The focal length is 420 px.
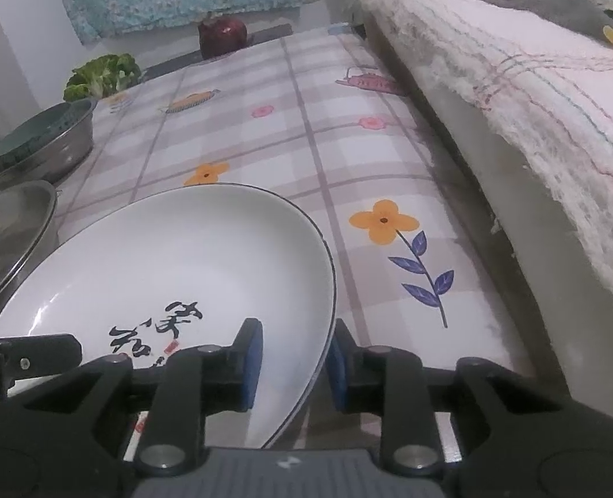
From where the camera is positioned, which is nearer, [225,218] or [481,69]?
[225,218]

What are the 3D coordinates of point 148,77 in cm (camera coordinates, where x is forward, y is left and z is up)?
(83.9, 34.4, 37.1)

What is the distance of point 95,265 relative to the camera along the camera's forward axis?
21.1 cm

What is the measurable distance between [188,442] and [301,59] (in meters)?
0.476

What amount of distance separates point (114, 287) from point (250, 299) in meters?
0.079

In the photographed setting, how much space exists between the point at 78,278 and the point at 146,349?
6.6 cm

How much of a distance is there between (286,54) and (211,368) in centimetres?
48.7

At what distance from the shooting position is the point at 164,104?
0.475 meters

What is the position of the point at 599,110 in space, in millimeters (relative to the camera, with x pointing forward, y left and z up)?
(156, -135, 61)

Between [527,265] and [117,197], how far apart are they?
29.7 cm

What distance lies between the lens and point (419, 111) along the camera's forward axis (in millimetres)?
358

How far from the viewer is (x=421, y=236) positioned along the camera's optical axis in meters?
0.214

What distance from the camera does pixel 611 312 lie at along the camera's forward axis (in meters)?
0.112

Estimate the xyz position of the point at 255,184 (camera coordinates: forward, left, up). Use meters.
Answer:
(0.282, 0.034, 0.043)

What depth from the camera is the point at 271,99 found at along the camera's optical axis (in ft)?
1.267

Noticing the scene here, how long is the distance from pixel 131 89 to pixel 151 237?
0.484m

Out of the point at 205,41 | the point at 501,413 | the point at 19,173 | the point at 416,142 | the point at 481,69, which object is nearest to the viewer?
the point at 501,413

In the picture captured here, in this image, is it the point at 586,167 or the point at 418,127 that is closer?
the point at 586,167

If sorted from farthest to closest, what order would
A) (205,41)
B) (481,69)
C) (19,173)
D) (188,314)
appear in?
(205,41), (19,173), (481,69), (188,314)

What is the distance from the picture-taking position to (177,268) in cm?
20.8

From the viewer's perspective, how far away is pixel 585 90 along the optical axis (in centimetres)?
17.1

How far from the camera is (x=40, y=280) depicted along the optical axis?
198mm
